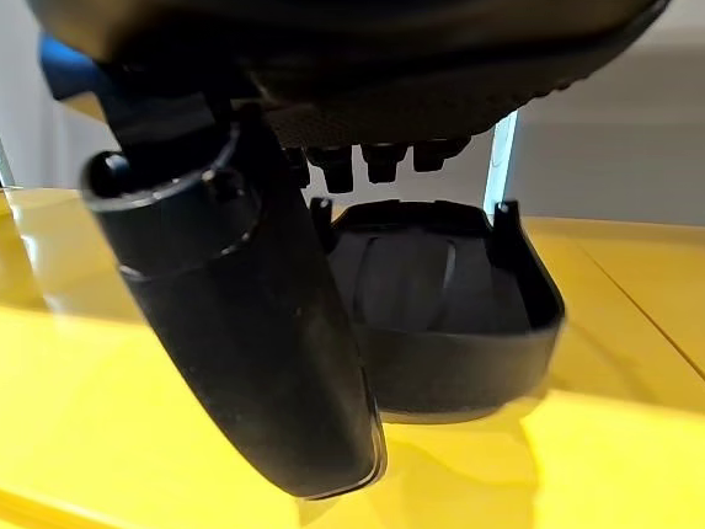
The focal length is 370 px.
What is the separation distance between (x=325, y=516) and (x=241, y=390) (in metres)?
0.077

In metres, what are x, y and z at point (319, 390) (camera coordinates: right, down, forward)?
(-0.006, 0.023, 0.066)

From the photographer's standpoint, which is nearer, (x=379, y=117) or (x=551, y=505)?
(x=379, y=117)

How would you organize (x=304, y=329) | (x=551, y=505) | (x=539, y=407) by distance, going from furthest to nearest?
(x=539, y=407) > (x=551, y=505) > (x=304, y=329)

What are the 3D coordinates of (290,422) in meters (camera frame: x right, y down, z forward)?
(-0.011, 0.029, 0.066)

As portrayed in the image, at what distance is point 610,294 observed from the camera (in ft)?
0.817

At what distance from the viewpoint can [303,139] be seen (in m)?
0.076

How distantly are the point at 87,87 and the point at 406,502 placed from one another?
0.425 feet

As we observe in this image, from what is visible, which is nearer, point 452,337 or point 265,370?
point 265,370

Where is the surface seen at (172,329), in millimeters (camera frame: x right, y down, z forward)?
(-27, 10, 55)

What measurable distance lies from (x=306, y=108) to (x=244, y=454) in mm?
65

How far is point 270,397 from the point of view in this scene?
63 mm

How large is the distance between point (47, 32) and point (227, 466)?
133mm

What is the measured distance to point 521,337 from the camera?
128 mm

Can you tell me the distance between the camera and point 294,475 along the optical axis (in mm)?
73

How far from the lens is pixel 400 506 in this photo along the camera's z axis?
0.372 feet

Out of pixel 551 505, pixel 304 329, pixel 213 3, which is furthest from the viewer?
pixel 551 505

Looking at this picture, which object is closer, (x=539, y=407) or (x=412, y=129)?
(x=412, y=129)

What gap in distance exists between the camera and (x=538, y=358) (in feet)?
0.448

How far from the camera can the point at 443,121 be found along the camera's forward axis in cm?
6.8

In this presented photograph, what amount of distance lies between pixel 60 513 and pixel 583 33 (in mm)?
187

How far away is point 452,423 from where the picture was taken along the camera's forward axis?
5.57 inches

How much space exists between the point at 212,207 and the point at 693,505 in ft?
0.540
